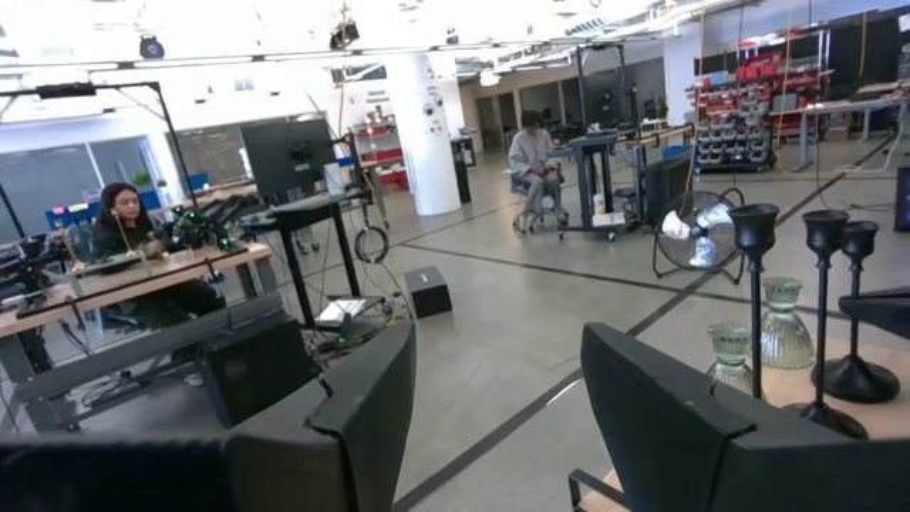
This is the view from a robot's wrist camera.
The approach depth from the fingertips to the black candle stick holder at (754, 218) is about 20cm.
Relative to the jaws, the side-to-side position of the black candle stick holder at (754, 218) is 19cm right.
